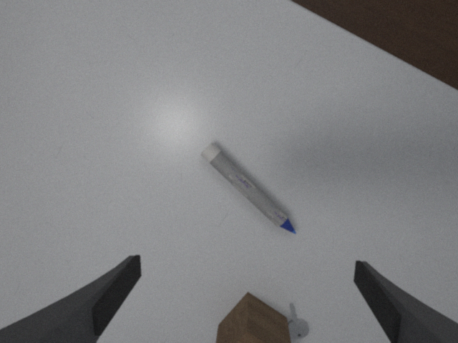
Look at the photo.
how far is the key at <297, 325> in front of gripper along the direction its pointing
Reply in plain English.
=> Moving straight along its axis, the tool tip reaches the level of the key at <297, 325> after 17.8 centimeters.
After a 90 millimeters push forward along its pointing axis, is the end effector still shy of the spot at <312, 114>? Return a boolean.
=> True
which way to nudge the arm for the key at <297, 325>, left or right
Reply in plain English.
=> Compared with the jaws, the key at <297, 325> is off to the right.
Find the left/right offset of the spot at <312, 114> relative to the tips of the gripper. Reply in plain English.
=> The side-to-side move that centers the gripper on the spot at <312, 114> is 6.1 centimeters right.
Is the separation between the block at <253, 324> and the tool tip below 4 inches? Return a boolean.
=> False
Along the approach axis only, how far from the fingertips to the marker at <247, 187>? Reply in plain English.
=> Depth-wise, along the approach, the marker at <247, 187> lies in front of the fingers by 15.6 centimeters.
